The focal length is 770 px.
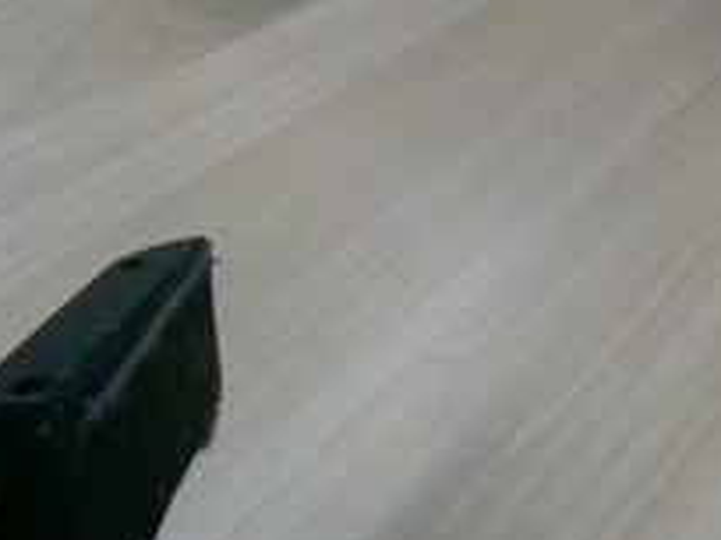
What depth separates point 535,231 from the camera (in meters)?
0.21

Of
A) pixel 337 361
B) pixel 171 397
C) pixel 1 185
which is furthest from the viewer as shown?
pixel 1 185

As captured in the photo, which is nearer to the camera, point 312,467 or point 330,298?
point 312,467

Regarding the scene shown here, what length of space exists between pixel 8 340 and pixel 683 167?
187 millimetres

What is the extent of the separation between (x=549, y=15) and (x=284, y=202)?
132mm

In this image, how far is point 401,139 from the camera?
0.23 meters

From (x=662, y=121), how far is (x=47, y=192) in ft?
0.60

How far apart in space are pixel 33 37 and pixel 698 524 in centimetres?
23.4

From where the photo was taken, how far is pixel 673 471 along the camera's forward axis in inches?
6.49

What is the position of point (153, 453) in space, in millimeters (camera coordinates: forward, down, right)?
(82, 19, -21)

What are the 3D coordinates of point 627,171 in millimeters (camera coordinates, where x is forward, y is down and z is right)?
(222, -30, 80)

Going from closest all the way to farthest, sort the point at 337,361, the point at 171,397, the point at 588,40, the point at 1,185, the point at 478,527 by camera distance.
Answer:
the point at 171,397
the point at 478,527
the point at 337,361
the point at 1,185
the point at 588,40

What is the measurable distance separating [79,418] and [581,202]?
0.561 ft

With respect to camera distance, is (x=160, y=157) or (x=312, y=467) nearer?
(x=312, y=467)

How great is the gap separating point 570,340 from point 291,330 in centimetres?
6.7

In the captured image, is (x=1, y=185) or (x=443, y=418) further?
(x=1, y=185)

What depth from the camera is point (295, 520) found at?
158 mm

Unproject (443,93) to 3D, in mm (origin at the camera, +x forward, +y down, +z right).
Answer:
(241, -56, 27)

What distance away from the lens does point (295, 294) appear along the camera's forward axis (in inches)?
7.53

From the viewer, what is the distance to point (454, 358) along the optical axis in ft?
0.59

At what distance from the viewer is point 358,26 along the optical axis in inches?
10.27

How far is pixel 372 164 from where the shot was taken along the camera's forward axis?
220 mm

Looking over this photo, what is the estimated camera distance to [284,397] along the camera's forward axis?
17.4 cm
